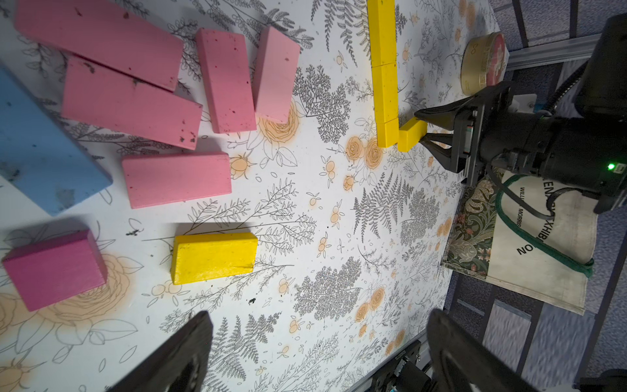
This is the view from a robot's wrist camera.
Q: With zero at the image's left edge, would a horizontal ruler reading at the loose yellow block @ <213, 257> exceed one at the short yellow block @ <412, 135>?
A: no
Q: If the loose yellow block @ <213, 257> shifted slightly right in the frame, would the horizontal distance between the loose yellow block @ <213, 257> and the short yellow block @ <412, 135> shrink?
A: yes
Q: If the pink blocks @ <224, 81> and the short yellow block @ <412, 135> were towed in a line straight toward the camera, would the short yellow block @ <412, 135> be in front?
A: no
